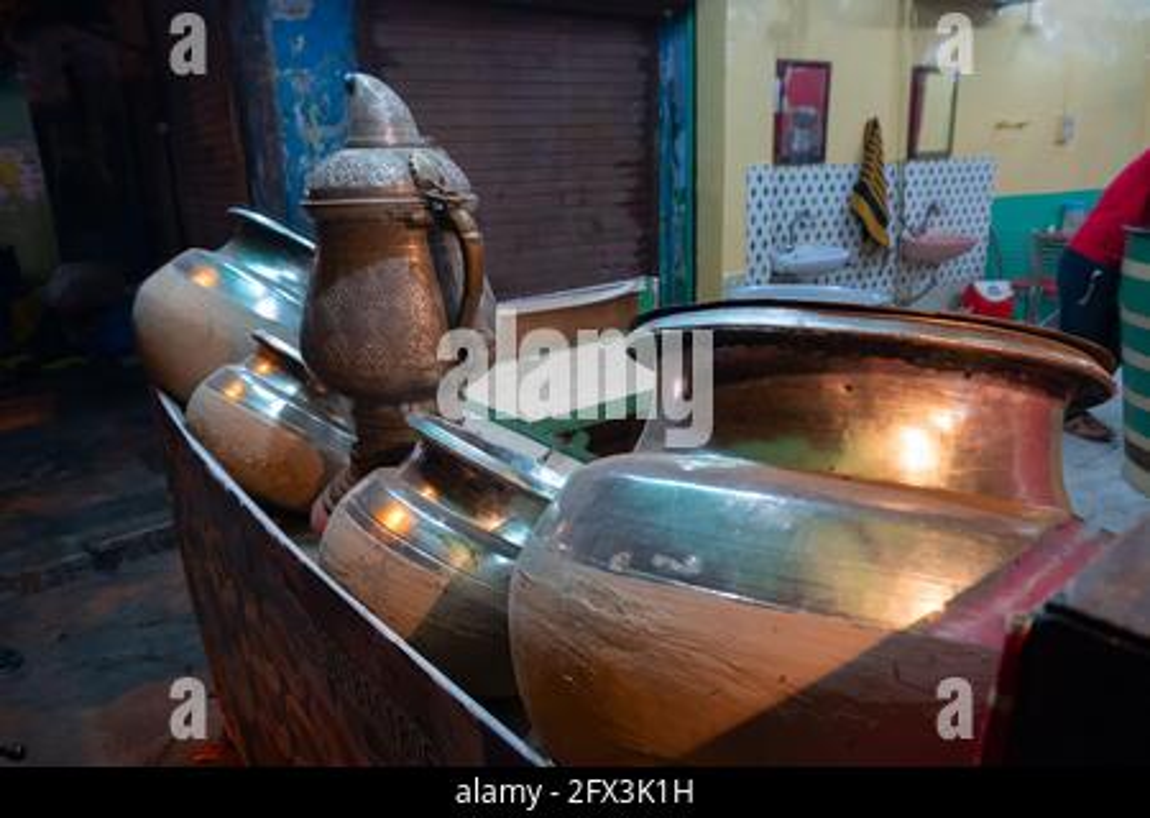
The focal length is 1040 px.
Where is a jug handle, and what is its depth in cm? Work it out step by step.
Pixel: (468, 262)
Endpoints: (461, 203), (471, 325)
Size in pixels = √((471 − 461)² + (325 − 203)²) = 122 px
Actual size ≈ 19.1 cm
Depth = focal length × actual size ÷ size in pixels = 1040 × 19.1 ÷ 122 = 162.8 cm
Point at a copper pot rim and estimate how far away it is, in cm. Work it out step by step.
Pixel: (918, 346)
Endpoints: (642, 315), (1112, 361)
Size in pixels = √((1112 − 642)² + (361 − 315)²) = 472 px
Actual size ≈ 48.0 cm
Depth = focal length × actual size ÷ size in pixels = 1040 × 48.0 ÷ 472 = 105.8 cm
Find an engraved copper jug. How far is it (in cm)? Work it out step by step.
Pixel: (389, 274)
Endpoints: (323, 525), (394, 95)
Size in pixels = √((394 − 323)² + (525 − 95)²) = 436 px
Actual size ≈ 67.8 cm
Depth = focal length × actual size ÷ size in pixels = 1040 × 67.8 ÷ 436 = 161.7 cm
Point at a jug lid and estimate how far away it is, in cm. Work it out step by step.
Pixel: (382, 154)
Endpoints: (343, 146), (466, 177)
Size in pixels = √((466 − 343)² + (177 − 146)²) = 127 px
Actual size ≈ 19.4 cm
Depth = focal length × actual size ÷ size in pixels = 1040 × 19.4 ÷ 127 = 158.9 cm
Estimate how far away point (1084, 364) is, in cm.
105.5
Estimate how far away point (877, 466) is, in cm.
107.2
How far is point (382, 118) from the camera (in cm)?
164.7
